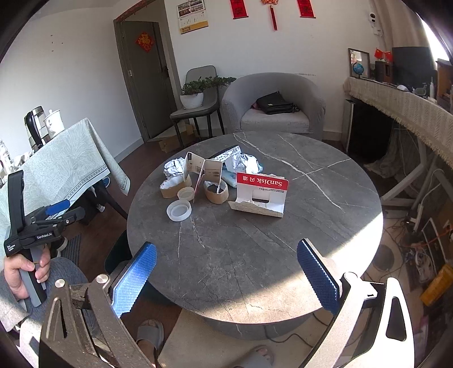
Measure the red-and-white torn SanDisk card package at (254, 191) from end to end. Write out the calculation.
True size ≈ 7.4 cm
Endpoints: (237, 189), (285, 197)
Size in pixels = √((285 − 237)² + (197 − 189)²) = 49 px
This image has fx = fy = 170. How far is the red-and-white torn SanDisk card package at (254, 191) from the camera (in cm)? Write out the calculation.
Depth = focal length × true size ÷ size in pixels = 170 × 7.4 ÷ 49 = 25.7 cm
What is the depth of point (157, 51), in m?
1.969
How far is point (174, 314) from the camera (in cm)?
55.6
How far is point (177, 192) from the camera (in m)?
0.311
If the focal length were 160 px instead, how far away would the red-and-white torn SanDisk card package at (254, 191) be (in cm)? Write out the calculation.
Depth = focal length × true size ÷ size in pixels = 160 × 7.4 ÷ 49 = 24.2 cm
